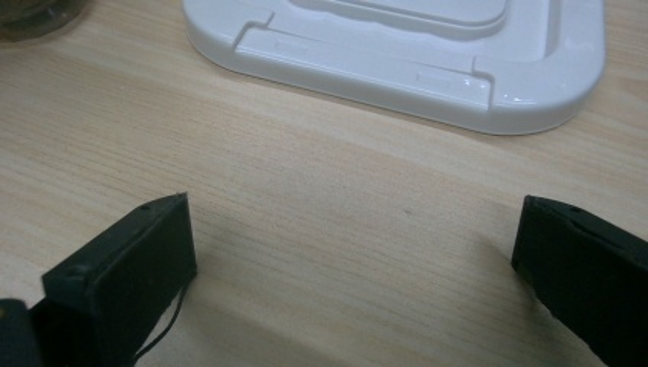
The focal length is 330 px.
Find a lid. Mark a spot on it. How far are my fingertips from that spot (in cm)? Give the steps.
Where the fingertips would meet: at (349, 202), depth ≈ 11.2 cm
Lid: at (398, 52), depth ≈ 12.6 cm
Forward = object depth - fingertip depth = 12.6 - 11.2 = 1.4 cm
Right of the fingertips ≈ 2.0 cm
Down from the fingertips ≈ -5.6 cm
Straight-line distance = sqrt(forward^2 + right^2 + down^2) = sqrt(1.4^2 + 2.0^2 + (-5.6)^2) = 6.1 cm
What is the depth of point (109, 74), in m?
0.13
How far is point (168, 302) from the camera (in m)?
0.07
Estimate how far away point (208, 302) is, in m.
0.09
